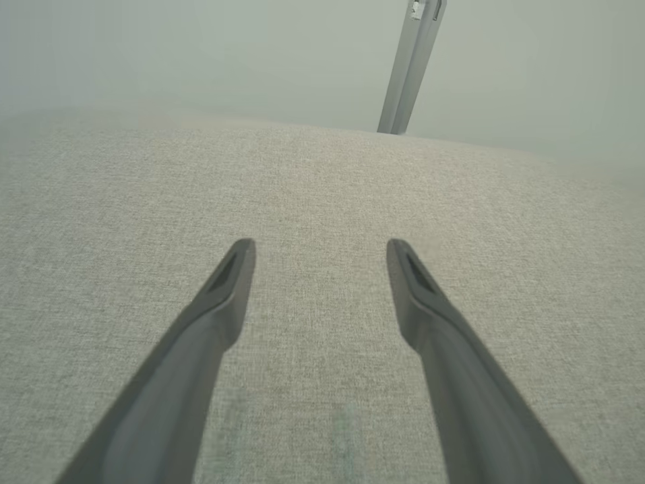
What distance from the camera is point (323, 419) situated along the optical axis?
0.149 metres

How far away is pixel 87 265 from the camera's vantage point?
18.4 cm

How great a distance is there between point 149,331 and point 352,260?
124 mm

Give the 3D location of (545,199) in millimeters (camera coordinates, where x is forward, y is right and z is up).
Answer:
(326, 220, 42)

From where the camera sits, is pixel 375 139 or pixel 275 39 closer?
pixel 375 139

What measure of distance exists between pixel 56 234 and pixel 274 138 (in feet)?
0.685

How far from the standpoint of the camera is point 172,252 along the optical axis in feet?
0.653

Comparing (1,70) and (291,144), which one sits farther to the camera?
(1,70)

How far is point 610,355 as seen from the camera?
19.7cm

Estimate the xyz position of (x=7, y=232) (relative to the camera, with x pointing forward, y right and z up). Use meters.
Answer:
(0.191, -0.196, 0.005)

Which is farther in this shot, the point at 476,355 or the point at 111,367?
the point at 111,367

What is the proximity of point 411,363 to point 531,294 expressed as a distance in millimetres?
107

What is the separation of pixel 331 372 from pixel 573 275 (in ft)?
0.653

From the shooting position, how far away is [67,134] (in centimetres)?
28.2

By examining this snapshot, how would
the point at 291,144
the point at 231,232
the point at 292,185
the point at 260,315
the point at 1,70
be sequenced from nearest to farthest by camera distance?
the point at 260,315 → the point at 231,232 → the point at 292,185 → the point at 291,144 → the point at 1,70

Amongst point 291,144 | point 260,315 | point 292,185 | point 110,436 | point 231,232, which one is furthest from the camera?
point 291,144

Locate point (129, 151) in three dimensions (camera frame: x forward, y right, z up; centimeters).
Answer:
(27.4, -16.7, 7.8)

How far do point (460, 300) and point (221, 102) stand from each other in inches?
22.93

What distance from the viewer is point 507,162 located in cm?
38.6

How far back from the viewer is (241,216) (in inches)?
9.12

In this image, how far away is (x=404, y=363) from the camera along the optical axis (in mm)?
174

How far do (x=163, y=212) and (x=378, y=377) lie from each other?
0.173 m

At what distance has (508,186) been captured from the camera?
0.335 metres
